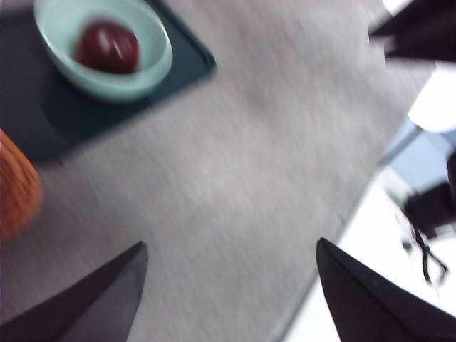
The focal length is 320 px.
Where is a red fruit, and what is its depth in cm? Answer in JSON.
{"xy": [108, 48], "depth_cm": 31.7}
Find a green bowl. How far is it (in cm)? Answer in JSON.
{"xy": [62, 19], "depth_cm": 33.4}
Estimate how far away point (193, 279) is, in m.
0.31
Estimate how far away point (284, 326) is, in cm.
32.6
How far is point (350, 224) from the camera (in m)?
0.43
